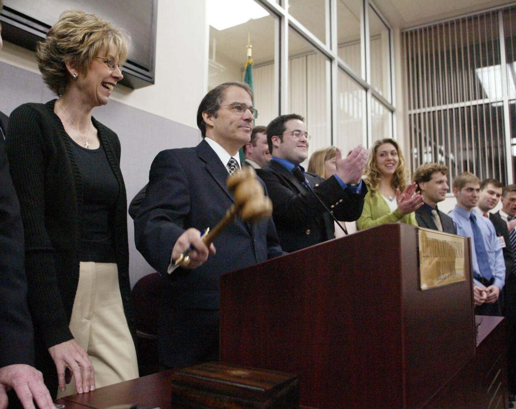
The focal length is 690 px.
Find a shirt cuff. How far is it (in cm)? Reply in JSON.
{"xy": [350, 187], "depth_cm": 248.2}
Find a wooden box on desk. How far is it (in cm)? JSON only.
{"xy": [233, 388], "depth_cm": 147.6}
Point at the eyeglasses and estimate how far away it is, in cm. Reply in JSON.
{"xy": [242, 109], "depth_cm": 238.8}
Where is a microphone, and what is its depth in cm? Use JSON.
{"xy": [304, 183], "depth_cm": 294.0}
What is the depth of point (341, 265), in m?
1.579
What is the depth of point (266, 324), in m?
1.676
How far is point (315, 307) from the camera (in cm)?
160.7
